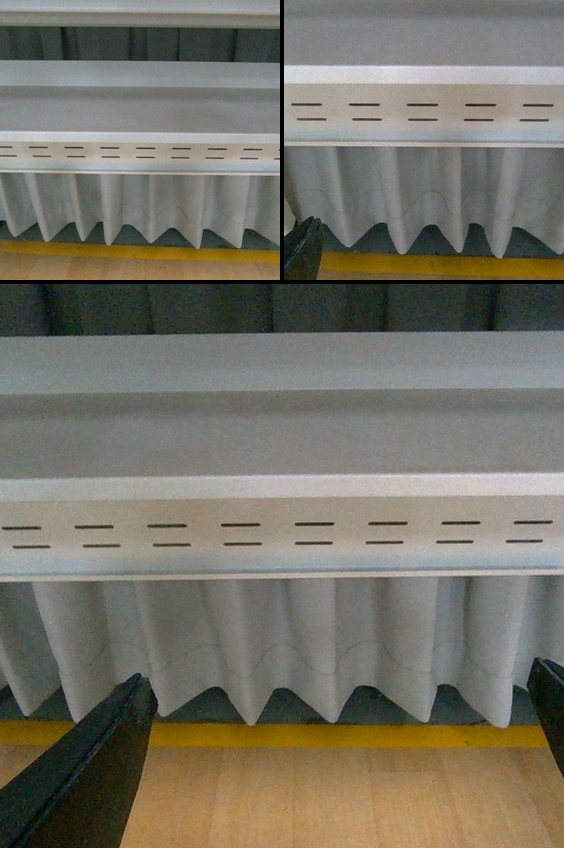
<question>How far is the point at (290, 263) from the point at (362, 57)?
A) 32.4 cm
B) 270.1 cm
C) 133.1 cm
D) 65.6 cm</question>
<answer>A</answer>
<question>which is nearer, the point at (362, 57) or the point at (360, 235)
A) the point at (362, 57)
B) the point at (360, 235)</question>
<answer>A</answer>
<question>Give me the depth of the point at (294, 175).
A) 17.1 cm
B) 35.6 cm
C) 74.0 cm</question>
<answer>C</answer>
<question>I need to know: is the point at (290, 263) nearer the camera than the point at (348, 248) is?
A) Yes
B) No</question>
<answer>A</answer>
<question>I'd like the distance from the camera to the point at (404, 272).
A) 50.2 cm
B) 80.4 cm</question>
<answer>B</answer>
<question>How far away does the point at (533, 216) sit from the point where this was shot?
A) 35.6 cm
B) 52.4 cm
C) 24.2 cm
D) 77.2 cm</question>
<answer>D</answer>
<question>Using depth, how far is the point at (533, 216) from the point at (294, 175)?
A) 74.8 cm
B) 23.4 cm
C) 50.8 cm
D) 34.5 cm</question>
<answer>C</answer>
